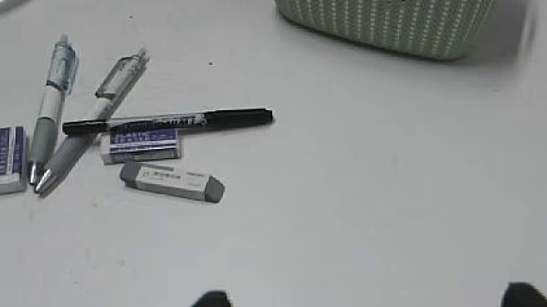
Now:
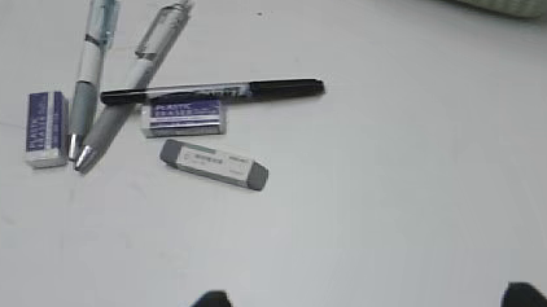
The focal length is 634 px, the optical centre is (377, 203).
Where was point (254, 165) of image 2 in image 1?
[211, 179]
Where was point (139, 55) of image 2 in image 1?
[99, 95]
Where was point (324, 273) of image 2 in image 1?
[283, 269]
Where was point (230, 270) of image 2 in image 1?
[193, 275]
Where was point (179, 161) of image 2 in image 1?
[138, 178]
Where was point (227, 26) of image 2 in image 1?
[180, 73]
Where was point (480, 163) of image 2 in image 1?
[419, 172]
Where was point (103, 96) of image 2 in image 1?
[64, 127]
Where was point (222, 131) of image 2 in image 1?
[178, 155]
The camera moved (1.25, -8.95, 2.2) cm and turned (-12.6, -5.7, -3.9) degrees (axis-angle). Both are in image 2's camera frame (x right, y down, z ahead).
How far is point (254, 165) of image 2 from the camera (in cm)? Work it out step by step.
Match in image 1: (211, 179)
Lens distortion: small
Corrected for the turn = (211, 179) rotated by (12.6, 5.7, 3.9) degrees = (279, 28)
Disparity in y = 28 − 165 = -137 px
Pixels from centre = 28 − 203 = -175 px
Depth = (focal length × move down − pixels from centre × move ahead) ÷ disparity = (634 × (-8.95) − (-175) × 2.2) ÷ (-137) = (-5674.3 − (-385)) ÷ (-137) = -5289.3 ÷ (-137) = 38.6 cm
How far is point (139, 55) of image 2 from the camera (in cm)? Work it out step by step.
Match in image 1: (99, 95)
Lens distortion: small
Corrected for the turn = (99, 95) rotated by (12.6, 5.7, 3.9) degrees = (169, -67)
Disparity in y = -67 − 55 = -122 px
Pixels from centre = -67 − 203 = -270 px
Depth = (focal length × move down − pixels from centre × move ahead) ÷ disparity = (634 × (-8.95) − (-270) × 2.2) ÷ (-122) = (-5674.3 − (-594)) ÷ (-122) = -5080.3 ÷ (-122) = 41.6 cm
